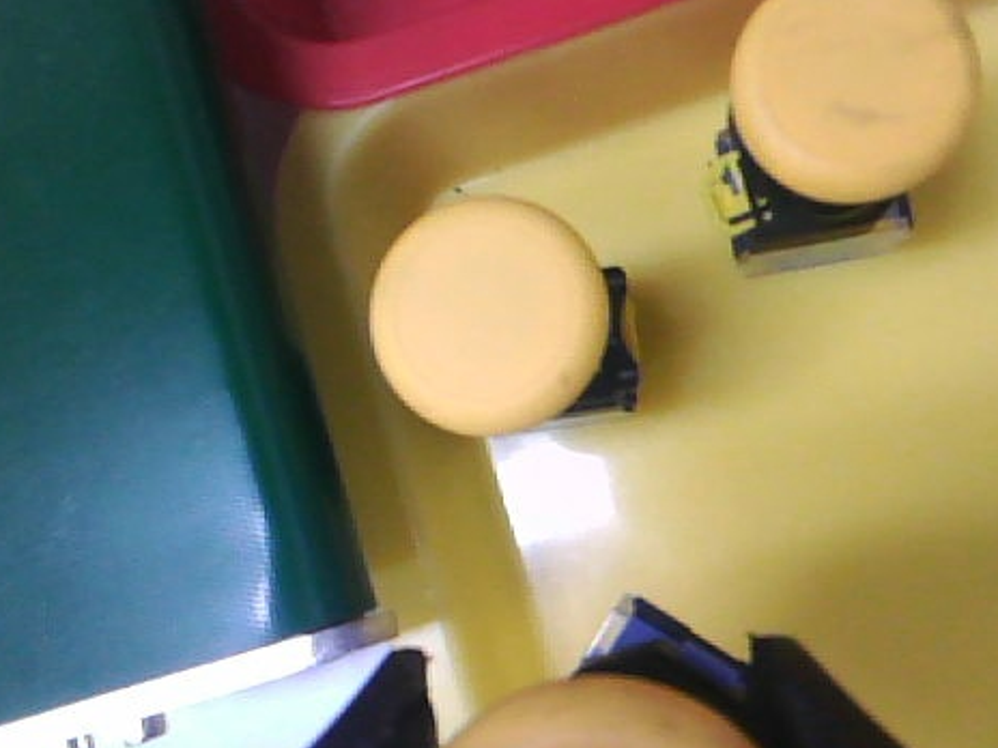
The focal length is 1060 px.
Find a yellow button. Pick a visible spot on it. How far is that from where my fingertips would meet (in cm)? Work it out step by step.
Where the fingertips would meet: at (611, 727), depth ≈ 11.7 cm
Yellow button: at (857, 59), depth ≈ 16.5 cm
Ahead = object depth - fingertip depth = 16.5 - 11.7 = 4.8 cm
Right of the fingertips ≈ 3.9 cm
Down from the fingertips ≈ -9.1 cm
Distance = √(ahead² + right² + down²) = √(4.8² + 3.9² + (-9.1)²) = 11.0 cm
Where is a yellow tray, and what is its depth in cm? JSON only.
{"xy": [971, 461], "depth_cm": 23.3}
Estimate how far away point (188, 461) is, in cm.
17.7
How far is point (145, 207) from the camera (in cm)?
18.1
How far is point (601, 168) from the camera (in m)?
0.246
